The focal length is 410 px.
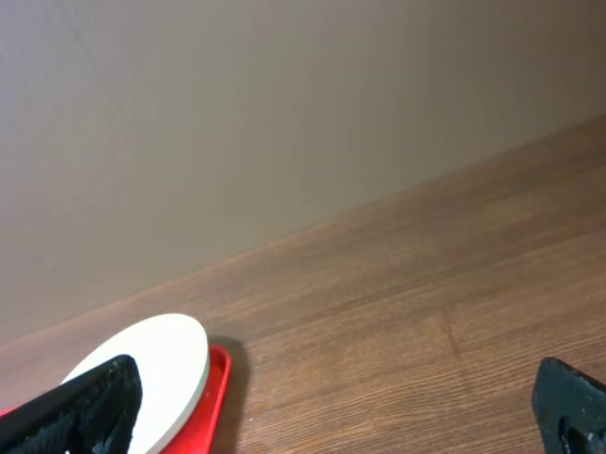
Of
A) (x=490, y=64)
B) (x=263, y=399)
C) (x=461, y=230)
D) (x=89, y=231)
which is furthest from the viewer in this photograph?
(x=89, y=231)

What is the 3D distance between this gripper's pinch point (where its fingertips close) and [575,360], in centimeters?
25.0

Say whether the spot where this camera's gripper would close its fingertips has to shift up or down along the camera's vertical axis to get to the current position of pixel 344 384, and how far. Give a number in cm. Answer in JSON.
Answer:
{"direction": "down", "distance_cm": 9.3}

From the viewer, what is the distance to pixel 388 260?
462 millimetres

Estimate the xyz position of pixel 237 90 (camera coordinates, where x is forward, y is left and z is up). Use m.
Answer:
(0.552, 0.085, 0.182)

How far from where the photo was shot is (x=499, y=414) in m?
0.254

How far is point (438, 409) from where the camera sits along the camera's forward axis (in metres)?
0.275

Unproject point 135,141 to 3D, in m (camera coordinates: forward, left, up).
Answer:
(0.582, 0.228, 0.117)

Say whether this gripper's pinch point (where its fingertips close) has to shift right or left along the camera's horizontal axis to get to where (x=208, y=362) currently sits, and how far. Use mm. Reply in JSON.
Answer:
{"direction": "left", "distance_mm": 92}

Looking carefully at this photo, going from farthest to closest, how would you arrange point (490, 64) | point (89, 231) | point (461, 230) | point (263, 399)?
point (89, 231) → point (490, 64) → point (461, 230) → point (263, 399)

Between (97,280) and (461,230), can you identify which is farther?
(97,280)

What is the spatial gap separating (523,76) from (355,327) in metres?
0.426

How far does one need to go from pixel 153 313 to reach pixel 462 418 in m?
0.447

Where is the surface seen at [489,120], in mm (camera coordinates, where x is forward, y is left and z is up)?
(566, -268, 154)

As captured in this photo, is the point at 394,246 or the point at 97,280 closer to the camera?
the point at 394,246

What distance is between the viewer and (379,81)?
21.48 inches

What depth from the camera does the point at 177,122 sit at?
0.570m

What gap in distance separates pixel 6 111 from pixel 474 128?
633 mm

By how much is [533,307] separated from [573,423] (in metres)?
0.276

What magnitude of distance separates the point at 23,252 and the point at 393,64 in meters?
0.612

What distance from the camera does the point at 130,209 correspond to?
0.625 meters

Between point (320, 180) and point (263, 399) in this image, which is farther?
point (320, 180)

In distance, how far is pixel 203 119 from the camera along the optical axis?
1.866 feet

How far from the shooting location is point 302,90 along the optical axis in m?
0.551

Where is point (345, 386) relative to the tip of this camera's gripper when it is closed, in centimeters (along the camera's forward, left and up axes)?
(23.4, -2.7, -9.4)

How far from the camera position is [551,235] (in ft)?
1.251

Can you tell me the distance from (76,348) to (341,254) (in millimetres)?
387
